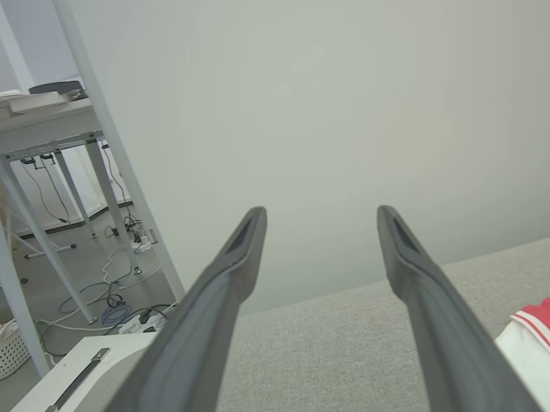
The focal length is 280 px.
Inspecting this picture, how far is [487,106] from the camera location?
0.51 meters

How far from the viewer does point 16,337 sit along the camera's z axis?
1032 millimetres

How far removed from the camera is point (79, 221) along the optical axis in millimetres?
2696

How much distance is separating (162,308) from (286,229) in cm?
73.6

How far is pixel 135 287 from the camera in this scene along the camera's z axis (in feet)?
4.73

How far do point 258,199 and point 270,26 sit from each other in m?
0.33

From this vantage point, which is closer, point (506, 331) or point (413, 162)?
point (506, 331)

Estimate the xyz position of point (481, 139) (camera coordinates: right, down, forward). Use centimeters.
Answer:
(43.9, -14.2, 53.8)

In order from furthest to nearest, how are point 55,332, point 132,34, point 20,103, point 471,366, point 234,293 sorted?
point 55,332 > point 20,103 > point 132,34 > point 234,293 > point 471,366

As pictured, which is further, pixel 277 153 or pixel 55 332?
pixel 55 332

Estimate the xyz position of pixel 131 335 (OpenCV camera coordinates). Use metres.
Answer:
(-0.381, 0.346, 0.795)

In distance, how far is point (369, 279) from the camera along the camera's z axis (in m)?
0.67

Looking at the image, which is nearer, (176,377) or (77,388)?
(176,377)

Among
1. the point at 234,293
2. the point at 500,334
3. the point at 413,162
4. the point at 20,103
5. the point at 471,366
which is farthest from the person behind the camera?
the point at 20,103

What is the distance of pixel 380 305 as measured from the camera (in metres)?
0.38

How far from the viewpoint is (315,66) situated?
1.658ft

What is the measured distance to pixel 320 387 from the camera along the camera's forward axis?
0.29 m

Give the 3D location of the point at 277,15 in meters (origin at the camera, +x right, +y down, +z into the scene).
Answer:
(0.003, -0.336, 0.479)

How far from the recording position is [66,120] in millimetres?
704

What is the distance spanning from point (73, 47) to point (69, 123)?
0.820ft

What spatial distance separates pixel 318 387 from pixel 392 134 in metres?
0.47

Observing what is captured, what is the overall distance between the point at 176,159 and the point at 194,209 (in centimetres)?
11.2

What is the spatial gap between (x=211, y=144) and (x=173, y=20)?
0.22 metres
